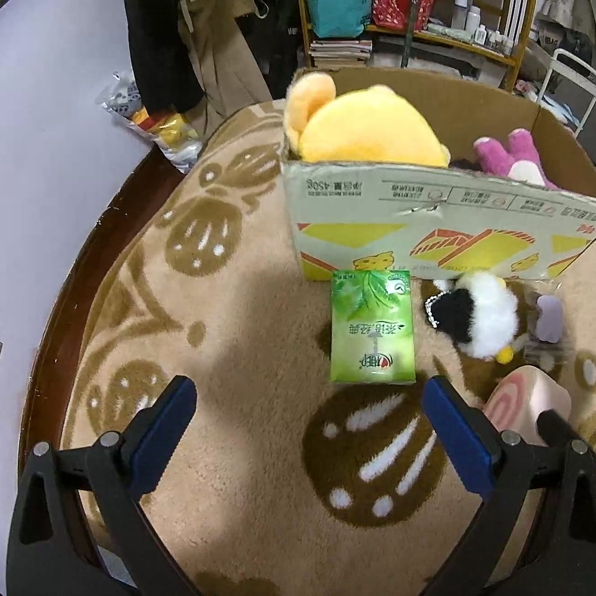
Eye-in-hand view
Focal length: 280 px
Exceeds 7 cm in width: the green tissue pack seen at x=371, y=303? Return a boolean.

False

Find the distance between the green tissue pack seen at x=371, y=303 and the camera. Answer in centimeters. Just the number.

17.5

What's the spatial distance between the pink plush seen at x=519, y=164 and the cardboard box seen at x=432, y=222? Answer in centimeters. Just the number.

12.9

